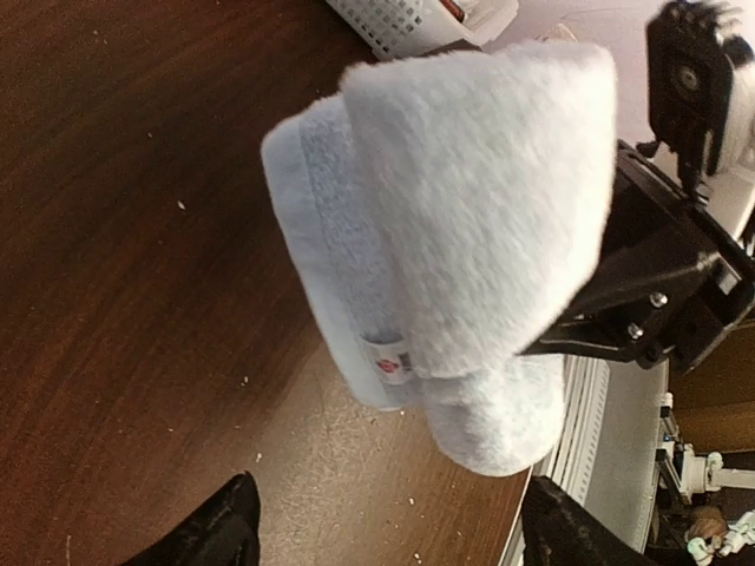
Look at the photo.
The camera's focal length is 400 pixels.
Input: How far ahead of the fingertips is the basket at x=399, y=28, measured along the gripper's pointing direction? Answer in a sentence.
Output: For the fingertips to be even with the basket at x=399, y=28, the arm must advance 32.1 cm.
Input: Fingertips: closer than 10 cm to the towel at x=441, y=189?
Output: yes
Input: Where is the basket at x=399, y=28 left-right relative to the gripper fingers, and how far? Answer in a sentence.
Output: The horizontal offset in the image from the tool tip to the basket at x=399, y=28 is 0.7 cm right.
